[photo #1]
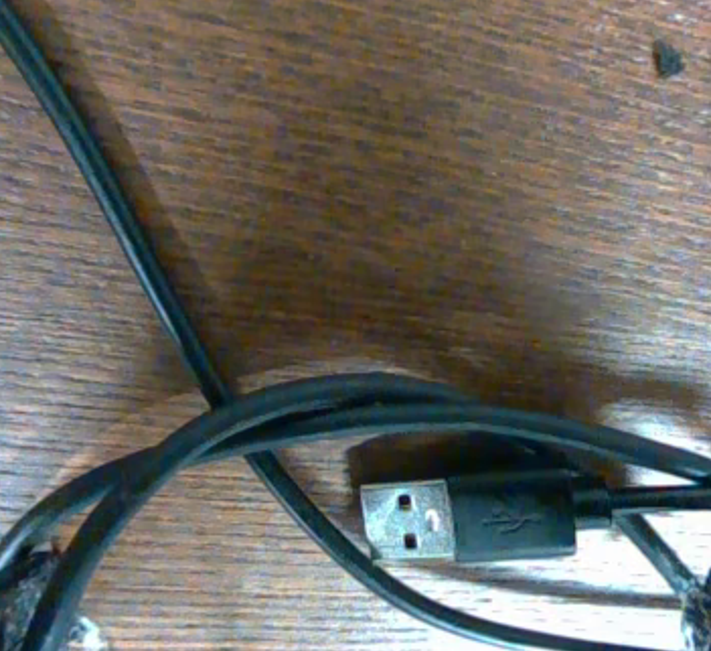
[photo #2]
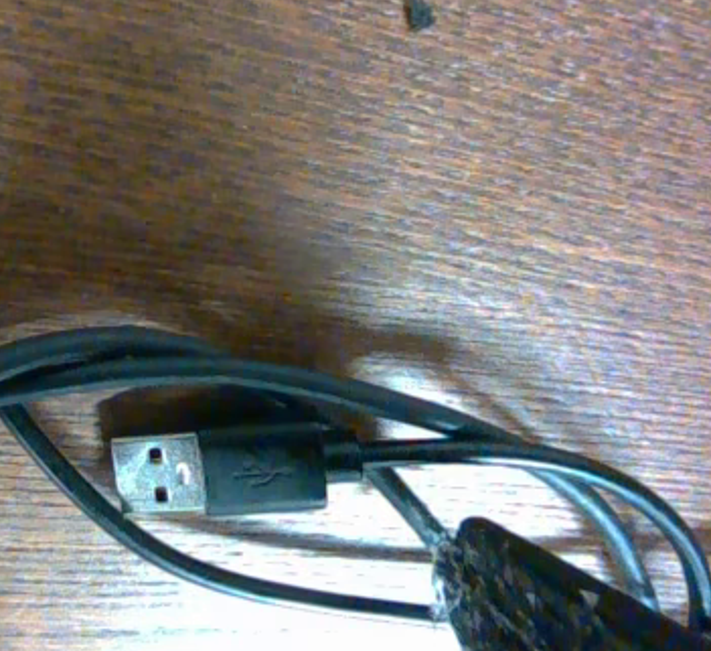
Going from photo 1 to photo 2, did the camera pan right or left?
Right
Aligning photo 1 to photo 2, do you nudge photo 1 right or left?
Left
